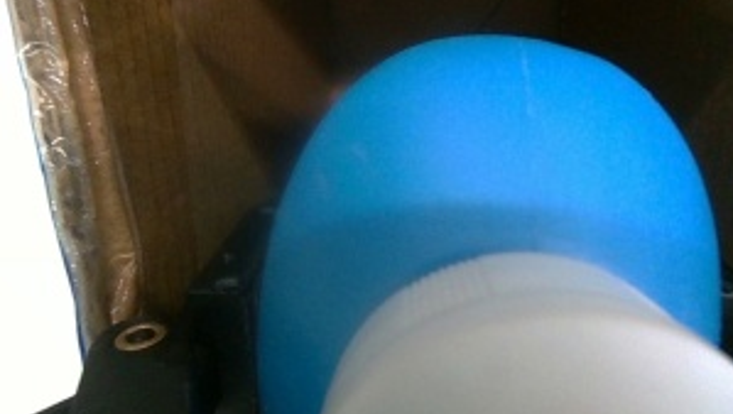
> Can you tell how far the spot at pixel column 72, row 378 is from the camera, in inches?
Estimated at 11.3 in.
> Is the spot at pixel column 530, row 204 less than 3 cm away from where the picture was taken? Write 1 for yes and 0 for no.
0
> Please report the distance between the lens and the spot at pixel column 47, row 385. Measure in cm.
Close to 28.9 cm.
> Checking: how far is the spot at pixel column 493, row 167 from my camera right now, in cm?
Roughly 7.5 cm from the viewpoint.
